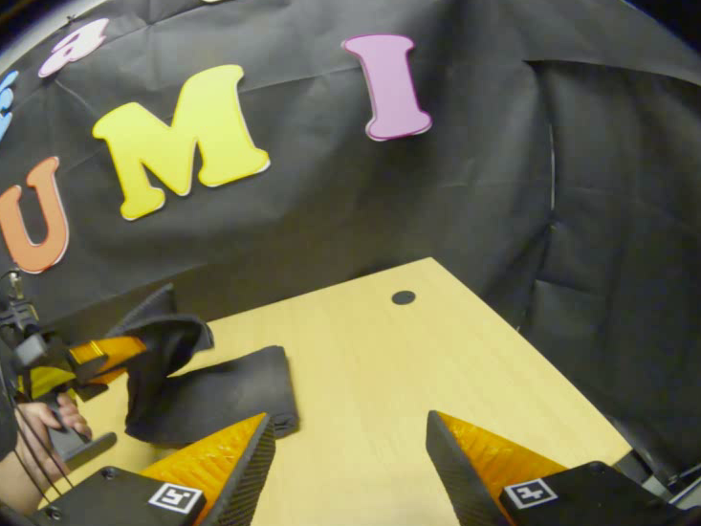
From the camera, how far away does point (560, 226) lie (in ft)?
2.446

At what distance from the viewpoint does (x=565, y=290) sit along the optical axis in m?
0.795

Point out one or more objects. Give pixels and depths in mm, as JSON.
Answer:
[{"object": "black cloth wall", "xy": [595, 229], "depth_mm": 652}, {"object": "wooden table", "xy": [383, 402], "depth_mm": 410}, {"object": "dark jeans", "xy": [216, 392], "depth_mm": 451}]

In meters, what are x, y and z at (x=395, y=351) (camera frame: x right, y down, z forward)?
(0.078, 0.171, 0.507)

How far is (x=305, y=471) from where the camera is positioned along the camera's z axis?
0.318m

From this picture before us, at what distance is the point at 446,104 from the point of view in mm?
594

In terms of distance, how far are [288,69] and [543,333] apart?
113.5 centimetres

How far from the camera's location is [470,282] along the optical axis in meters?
0.794

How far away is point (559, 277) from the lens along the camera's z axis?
2.626ft

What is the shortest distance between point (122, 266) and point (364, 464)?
2.291 feet

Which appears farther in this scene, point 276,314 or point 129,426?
point 276,314

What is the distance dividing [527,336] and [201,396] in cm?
103.0

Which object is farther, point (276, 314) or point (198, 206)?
point (276, 314)

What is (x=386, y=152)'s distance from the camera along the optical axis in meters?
0.626

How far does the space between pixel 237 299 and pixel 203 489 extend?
0.684 m

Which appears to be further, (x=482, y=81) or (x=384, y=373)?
(x=482, y=81)

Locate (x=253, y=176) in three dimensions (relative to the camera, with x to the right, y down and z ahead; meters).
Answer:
(-0.195, -0.205, 0.592)

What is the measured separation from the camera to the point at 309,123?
22.27 inches
